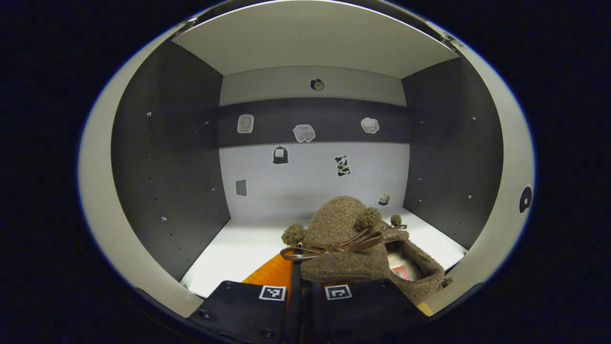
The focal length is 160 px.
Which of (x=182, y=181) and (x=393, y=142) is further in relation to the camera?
(x=393, y=142)

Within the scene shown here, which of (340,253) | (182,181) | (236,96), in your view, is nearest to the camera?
(340,253)

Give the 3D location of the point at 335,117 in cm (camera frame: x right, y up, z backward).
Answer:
(7.0, 14.4, -31.3)

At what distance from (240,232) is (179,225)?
15.8 cm

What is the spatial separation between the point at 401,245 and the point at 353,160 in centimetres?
24.5

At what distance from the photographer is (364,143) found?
336mm

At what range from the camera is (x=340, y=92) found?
0.30 m

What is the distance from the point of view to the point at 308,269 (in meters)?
0.08

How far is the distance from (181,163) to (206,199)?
0.358ft

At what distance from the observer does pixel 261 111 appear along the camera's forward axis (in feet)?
0.98

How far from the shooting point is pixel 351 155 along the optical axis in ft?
1.12

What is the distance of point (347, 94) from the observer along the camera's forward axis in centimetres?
30.3

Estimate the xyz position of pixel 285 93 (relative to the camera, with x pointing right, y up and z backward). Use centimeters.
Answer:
(-4.3, 20.6, -29.5)

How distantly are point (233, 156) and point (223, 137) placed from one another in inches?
2.28

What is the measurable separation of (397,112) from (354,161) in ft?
0.65

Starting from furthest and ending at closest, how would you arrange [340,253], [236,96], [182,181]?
[236,96]
[182,181]
[340,253]

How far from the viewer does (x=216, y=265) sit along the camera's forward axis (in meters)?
0.19

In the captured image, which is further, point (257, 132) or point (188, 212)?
point (257, 132)

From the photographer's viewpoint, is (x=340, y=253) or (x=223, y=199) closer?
(x=340, y=253)

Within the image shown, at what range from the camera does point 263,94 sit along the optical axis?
292mm

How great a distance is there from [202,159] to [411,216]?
52.9 centimetres

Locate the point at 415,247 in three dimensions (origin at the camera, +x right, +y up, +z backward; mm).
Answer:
(127, -95, -121)

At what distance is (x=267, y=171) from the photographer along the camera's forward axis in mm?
339
